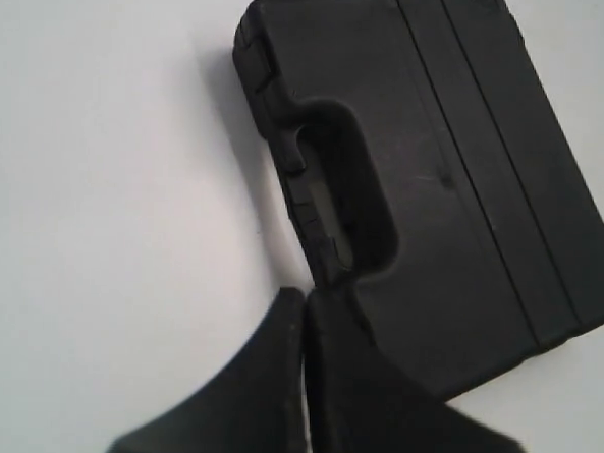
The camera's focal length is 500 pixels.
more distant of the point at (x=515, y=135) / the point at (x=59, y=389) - The point at (x=515, y=135).
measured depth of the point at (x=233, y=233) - 33.9 centimeters.
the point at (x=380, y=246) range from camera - 31.1 centimeters.
